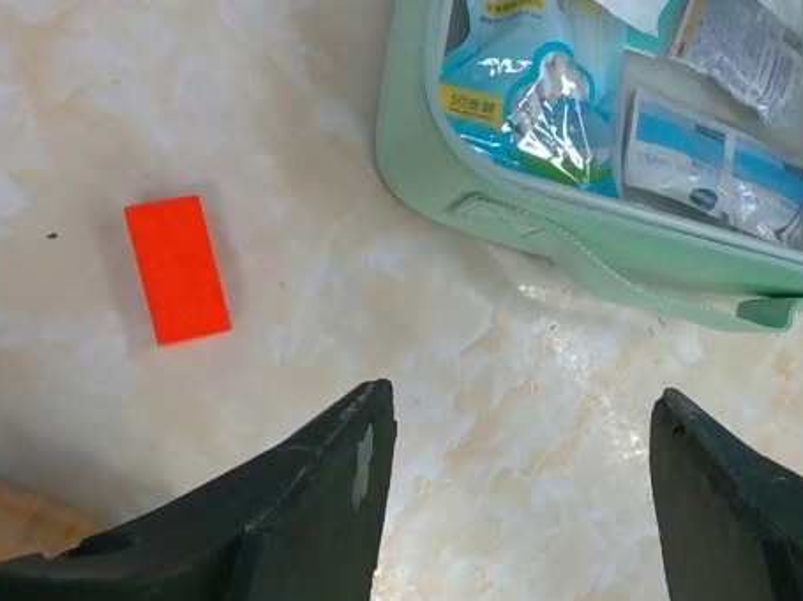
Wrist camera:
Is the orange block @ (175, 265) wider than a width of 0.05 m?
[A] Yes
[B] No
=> [B] No
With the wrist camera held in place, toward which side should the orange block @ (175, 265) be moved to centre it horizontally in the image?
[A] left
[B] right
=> [B] right
